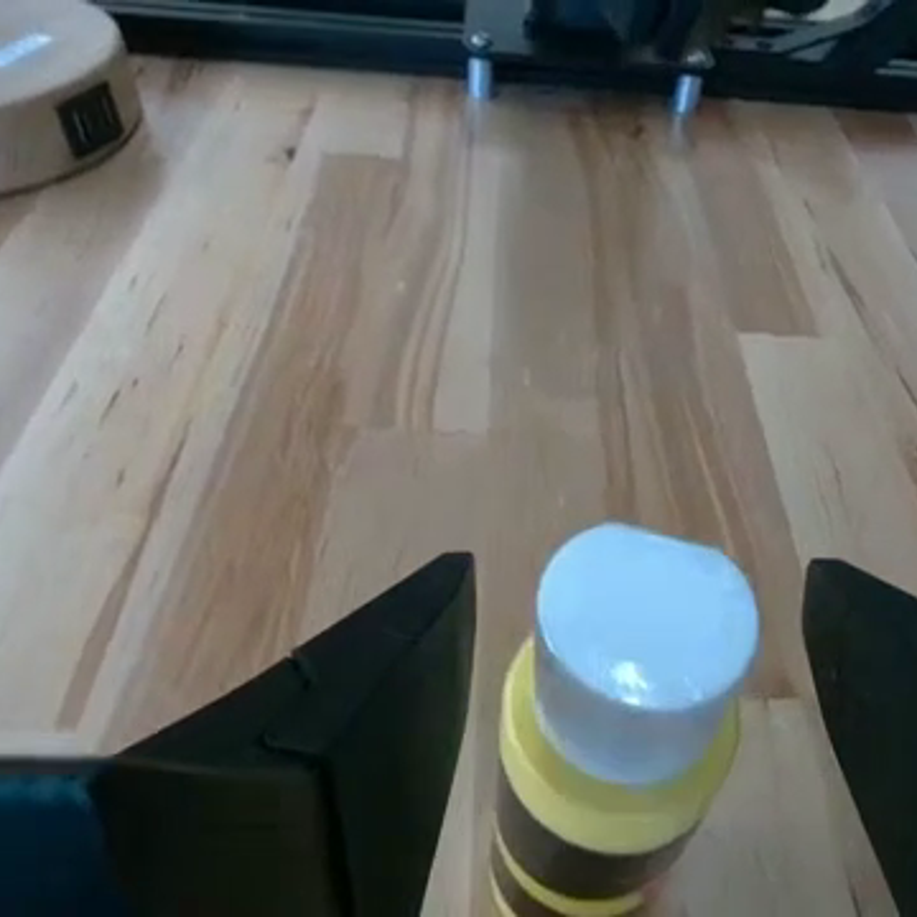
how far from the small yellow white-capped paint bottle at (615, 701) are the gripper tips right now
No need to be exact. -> 2 centimeters
